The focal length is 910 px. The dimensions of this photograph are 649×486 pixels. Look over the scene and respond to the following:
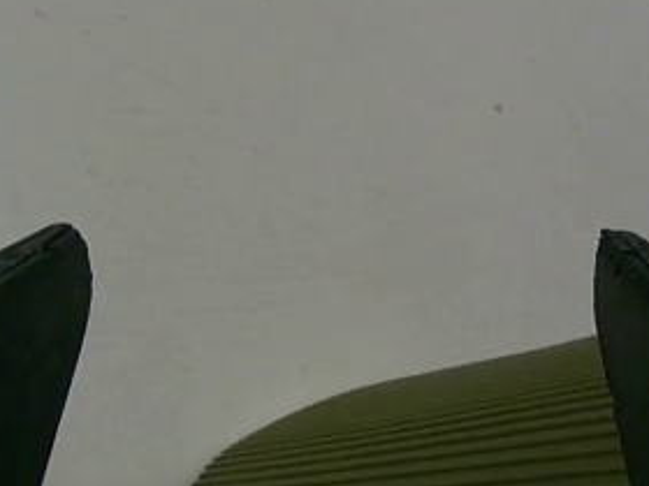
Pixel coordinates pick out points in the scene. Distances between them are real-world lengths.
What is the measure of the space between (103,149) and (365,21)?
0.638ft

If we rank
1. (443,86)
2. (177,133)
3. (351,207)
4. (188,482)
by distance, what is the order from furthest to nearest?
(443,86)
(351,207)
(177,133)
(188,482)

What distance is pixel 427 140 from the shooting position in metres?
0.503

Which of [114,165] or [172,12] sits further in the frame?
[172,12]

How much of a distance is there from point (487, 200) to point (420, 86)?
0.269ft

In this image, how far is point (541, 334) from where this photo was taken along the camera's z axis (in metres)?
0.550

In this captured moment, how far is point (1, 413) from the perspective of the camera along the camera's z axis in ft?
0.393

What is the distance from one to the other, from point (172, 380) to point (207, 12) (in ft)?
0.520

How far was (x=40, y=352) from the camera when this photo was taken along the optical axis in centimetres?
13.3

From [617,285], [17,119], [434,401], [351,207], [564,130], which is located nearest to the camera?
[617,285]

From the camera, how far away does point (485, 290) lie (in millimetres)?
515

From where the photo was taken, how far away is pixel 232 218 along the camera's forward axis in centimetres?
38.2

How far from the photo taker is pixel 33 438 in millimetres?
131

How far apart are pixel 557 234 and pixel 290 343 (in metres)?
0.265

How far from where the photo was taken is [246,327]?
0.376m

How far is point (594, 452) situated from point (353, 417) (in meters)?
0.108

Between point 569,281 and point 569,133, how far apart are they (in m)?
0.115

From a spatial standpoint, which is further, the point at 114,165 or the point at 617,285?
the point at 114,165

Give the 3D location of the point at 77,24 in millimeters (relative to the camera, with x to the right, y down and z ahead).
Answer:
(-93, -83, 341)

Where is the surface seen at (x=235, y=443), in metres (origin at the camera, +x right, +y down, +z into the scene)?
(-0.033, 0.075, 0.358)

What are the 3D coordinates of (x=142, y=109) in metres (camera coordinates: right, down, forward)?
(-0.071, -0.053, 0.357)

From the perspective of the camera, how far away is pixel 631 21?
0.788m

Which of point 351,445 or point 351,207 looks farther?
point 351,207
